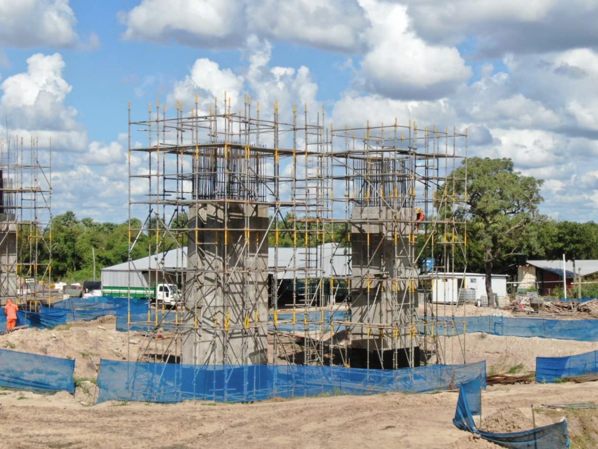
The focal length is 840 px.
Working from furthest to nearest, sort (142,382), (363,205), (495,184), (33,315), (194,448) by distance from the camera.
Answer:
(495,184) → (33,315) → (363,205) → (142,382) → (194,448)

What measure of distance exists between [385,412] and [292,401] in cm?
286

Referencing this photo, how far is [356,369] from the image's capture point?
25354mm

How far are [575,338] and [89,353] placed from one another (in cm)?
2027

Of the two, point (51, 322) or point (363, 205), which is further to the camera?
point (51, 322)

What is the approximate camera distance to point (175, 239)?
2659 centimetres

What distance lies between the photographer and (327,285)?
48.7m

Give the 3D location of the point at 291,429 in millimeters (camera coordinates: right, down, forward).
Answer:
(-206, 5360, 22109)

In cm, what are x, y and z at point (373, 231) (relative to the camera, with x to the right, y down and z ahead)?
(271, 24, 3043)

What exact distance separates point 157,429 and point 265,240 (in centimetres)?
825

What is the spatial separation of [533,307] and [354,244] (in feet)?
74.2

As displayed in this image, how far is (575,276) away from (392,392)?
38.2 meters

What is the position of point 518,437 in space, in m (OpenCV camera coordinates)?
(5.32, 5.17, 20.27)

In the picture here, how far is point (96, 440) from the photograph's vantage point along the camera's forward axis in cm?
2131

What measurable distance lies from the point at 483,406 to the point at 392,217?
8.30 metres

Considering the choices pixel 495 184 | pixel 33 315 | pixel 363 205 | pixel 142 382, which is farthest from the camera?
pixel 495 184

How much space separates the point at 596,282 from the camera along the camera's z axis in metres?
60.5

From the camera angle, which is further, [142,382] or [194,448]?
[142,382]

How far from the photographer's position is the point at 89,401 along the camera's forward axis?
985 inches

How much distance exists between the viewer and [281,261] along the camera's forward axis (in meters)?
56.9

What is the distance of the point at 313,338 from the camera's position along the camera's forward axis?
123 ft

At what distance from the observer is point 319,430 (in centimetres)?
2208

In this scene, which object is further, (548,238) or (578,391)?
(548,238)
